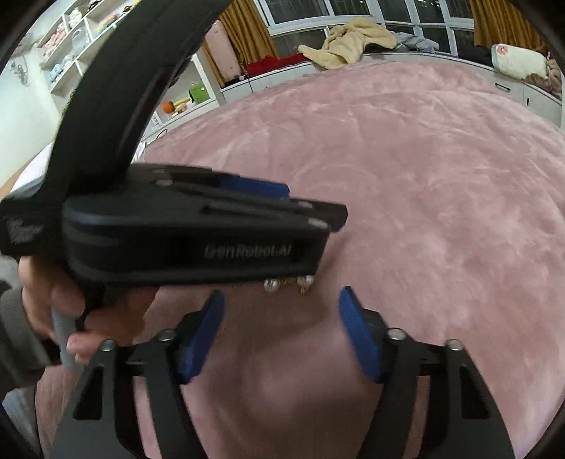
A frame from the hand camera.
- the spot at pixel (174, 119) depth value: 41.6 inches
- the spot at pixel (289, 57) distance from lens: 48.8 inches
- the spot at pixel (250, 393) camera distance: 4.1 inches
